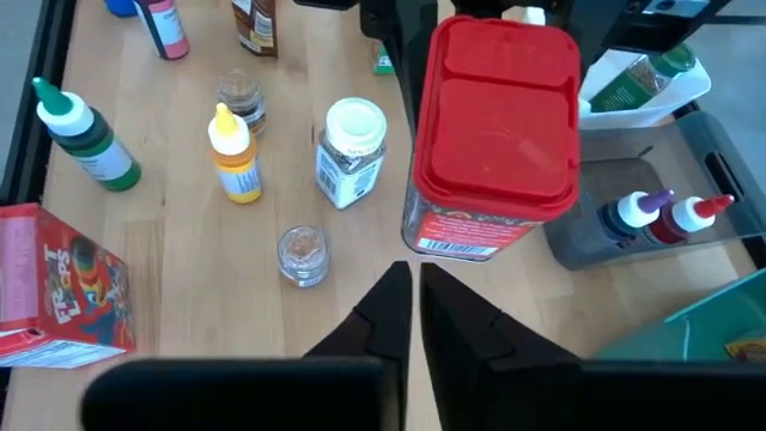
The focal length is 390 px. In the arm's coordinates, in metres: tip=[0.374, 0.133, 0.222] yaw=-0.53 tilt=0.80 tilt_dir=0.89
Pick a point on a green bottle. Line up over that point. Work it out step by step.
Green bottle: pixel (84, 138)
Spot straight below the gripper: (349, 353)
Gap right in the image ≈ -0.202 m
Gap up in the image ≈ 0.135 m
Image right, in the arm's axes = (cos(yaw), sin(yaw)) = (cos(-0.53), sin(-0.53)) = (0.863, -0.506)
Image up, in the arm's axes = (-sin(yaw), cos(yaw)) = (0.506, 0.863)
Move = gap right × image right + gap up × image up = -0.202 × (0.863, -0.506) + 0.135 × (0.506, 0.863) = (-0.106, 0.219) m
Target = tip + move = (0.374, 0.133) + (-0.106, 0.219) = (0.268, 0.352) m
Length of the move = √((-0.106)² + 0.219²) = 0.243 m
Lined up already (within 0.02 m)? 0.243 ≥ 0.02, so no
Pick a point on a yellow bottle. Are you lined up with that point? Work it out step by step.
Yellow bottle: pixel (236, 157)
Spot straight below the gripper: (349, 353)
Gap right in the image ≈ -0.096 m
Gap up in the image ≈ 0.129 m
Image right, in the arm's axes = (cos(yaw), sin(yaw)) = (cos(-0.53), sin(-0.53)) = (0.863, -0.506)
Image up, in the arm's axes = (-sin(yaw), cos(yaw)) = (0.506, 0.863)
Move = gap right × image right + gap up × image up = -0.096 × (0.863, -0.506) + 0.129 × (0.506, 0.863) = (-0.018, 0.160) m
Target = tip + move = (0.374, 0.133) + (-0.018, 0.160) = (0.356, 0.293) m
Length of the move = √((-0.018)² + 0.160²) = 0.161 m
Lined up (within 0.02 m)? 0.161 ≥ 0.02, so no
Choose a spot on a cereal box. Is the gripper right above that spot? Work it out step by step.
Cereal box: pixel (54, 287)
Spot straight below the gripper: (349, 353)
Gap right in the image ≈ -0.170 m
Gap up in the image ≈ 0.021 m
Image right, in the arm's axes = (cos(yaw), sin(yaw)) = (cos(-0.53), sin(-0.53)) = (0.863, -0.506)
Image up, in the arm's axes = (-sin(yaw), cos(yaw)) = (0.506, 0.863)
Move = gap right × image right + gap up × image up = -0.170 × (0.863, -0.506) + 0.021 × (0.506, 0.863) = (-0.136, 0.104) m
Target = tip + move = (0.374, 0.133) + (-0.136, 0.104) = (0.238, 0.237) m
Length of the move = √((-0.136)² + 0.104²) = 0.171 m
Lined up (within 0.02 m)? 0.171 ≥ 0.02, so no
